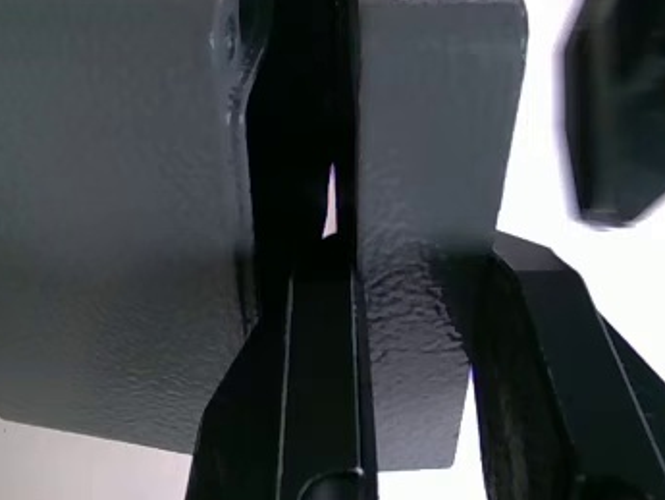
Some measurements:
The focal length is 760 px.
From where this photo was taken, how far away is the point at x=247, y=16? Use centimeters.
7.7 cm.

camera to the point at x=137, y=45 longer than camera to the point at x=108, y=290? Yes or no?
No.

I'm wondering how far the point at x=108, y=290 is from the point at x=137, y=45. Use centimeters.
3.4 cm.

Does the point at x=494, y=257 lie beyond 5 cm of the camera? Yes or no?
Yes.

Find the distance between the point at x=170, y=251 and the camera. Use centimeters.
8.6 cm.

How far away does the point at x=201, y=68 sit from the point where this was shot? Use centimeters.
7.1 cm.

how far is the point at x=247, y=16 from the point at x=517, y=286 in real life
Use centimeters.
4.0 cm.

